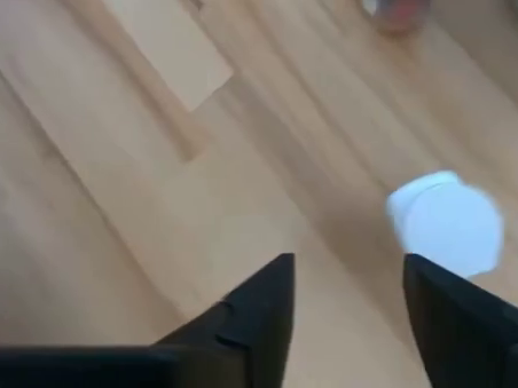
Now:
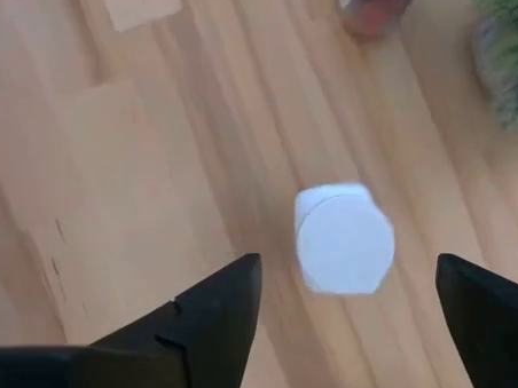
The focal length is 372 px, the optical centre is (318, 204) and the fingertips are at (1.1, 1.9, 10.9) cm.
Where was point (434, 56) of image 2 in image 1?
[476, 22]
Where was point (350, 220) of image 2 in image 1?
[447, 207]
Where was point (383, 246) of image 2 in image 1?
[487, 222]
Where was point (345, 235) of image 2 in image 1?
[448, 221]
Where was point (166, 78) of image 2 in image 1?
[240, 135]
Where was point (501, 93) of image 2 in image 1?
out of view
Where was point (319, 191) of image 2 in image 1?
[407, 190]
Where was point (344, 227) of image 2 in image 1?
[444, 214]
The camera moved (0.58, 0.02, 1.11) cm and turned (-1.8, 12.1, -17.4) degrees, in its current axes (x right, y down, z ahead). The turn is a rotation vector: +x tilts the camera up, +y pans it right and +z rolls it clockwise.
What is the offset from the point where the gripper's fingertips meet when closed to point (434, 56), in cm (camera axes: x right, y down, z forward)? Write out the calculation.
Same point in image 1: (476, 22)
Lens distortion: small
Without the rotation = (476, 22) rotated by (1.8, -12.1, 17.4) degrees = (437, 63)
Disparity in y = 63 - 56 = 7 px, too small to triangulate
Estimated depth ~ 23.3 cm
Right of the camera = (x - centre x) * depth / focal length = (434 - 318) * 23.3 / 372 = 7.3 cm
Down from the camera = (y - centre y) * depth / focal length = (56 - 204) * 23.3 / 372 = -9.3 cm
From the fingertips = (right, down, depth) - fingertips = (7.3, -9.3, 23.3) - (1.1, 1.9, 10.9) = (6.2, -11.2, 12.4) cm
Between the fingers? no
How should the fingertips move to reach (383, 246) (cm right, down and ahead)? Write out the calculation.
Same point in image 1: (487, 222)
Lens distortion: small
Without the rotation = (487, 222) rotated by (1.8, -12.1, 17.4) degrees = (390, 245)
Disparity in x = 390 - 383 = 7 px, too small to triangulate
Estimated depth ~ 14.7 cm
Right of the camera = (x - centre x) * depth / focal length = (383 - 318) * 14.7 / 372 = 2.6 cm
Down from the camera = (y - centre y) * depth / focal length = (246 - 204) * 14.7 / 372 = 1.7 cm
From the fingertips = (right, down, depth) - fingertips = (2.6, 1.7, 14.7) - (1.1, 1.9, 10.9) = (1.5, -0.2, 3.8) cm
Between the fingers? no
